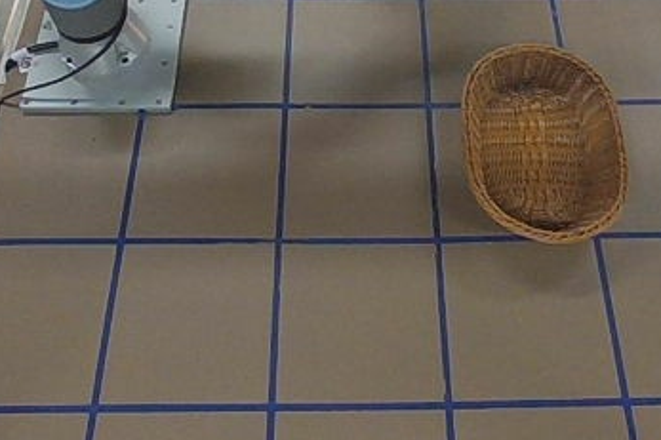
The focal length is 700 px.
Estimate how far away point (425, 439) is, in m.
0.92
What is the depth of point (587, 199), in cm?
107.2
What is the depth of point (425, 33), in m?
1.26
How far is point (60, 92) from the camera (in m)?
1.18
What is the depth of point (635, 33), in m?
1.25
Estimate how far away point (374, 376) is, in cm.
96.7
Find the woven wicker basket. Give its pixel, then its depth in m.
(545, 138), 1.127 m
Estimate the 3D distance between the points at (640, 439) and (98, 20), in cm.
98.0
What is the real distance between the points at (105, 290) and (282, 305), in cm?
26.1
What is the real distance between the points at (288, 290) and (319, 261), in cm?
6.2
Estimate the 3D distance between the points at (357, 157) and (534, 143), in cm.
28.4
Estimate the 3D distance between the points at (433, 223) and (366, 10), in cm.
43.2
